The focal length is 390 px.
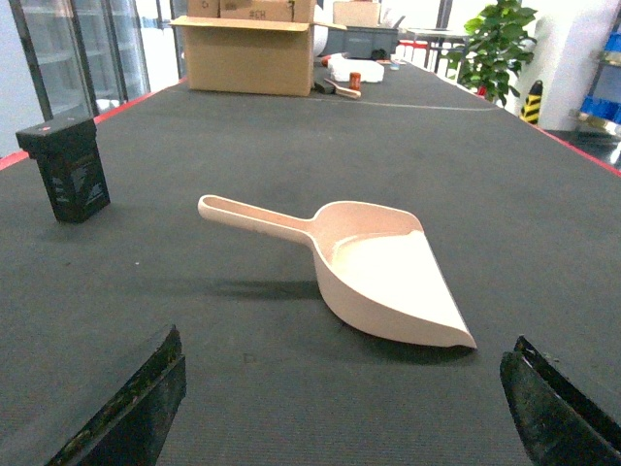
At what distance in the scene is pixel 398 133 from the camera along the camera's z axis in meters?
1.08

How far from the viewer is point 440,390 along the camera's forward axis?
32.9cm

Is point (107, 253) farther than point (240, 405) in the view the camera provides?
Yes

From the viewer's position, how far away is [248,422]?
302mm

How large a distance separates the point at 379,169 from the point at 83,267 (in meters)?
0.57

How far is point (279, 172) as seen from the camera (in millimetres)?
806

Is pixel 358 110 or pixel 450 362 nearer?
pixel 450 362

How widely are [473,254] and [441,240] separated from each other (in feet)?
0.17

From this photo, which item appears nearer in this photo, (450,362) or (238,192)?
(450,362)

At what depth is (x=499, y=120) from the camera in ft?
4.02

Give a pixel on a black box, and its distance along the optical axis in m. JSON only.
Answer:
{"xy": [64, 168], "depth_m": 0.524}

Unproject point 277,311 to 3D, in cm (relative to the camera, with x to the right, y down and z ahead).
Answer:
(-4.5, 7.4, 41.6)

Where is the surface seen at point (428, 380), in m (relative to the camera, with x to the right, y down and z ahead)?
(0.094, 0.120, 0.339)

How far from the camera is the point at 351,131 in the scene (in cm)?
110.3

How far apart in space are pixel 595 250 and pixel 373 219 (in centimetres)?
30.5

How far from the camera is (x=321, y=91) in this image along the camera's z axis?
65.72 inches

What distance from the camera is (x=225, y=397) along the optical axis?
1.053ft

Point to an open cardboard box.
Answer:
(254, 53)

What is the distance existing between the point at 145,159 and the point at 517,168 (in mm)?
811
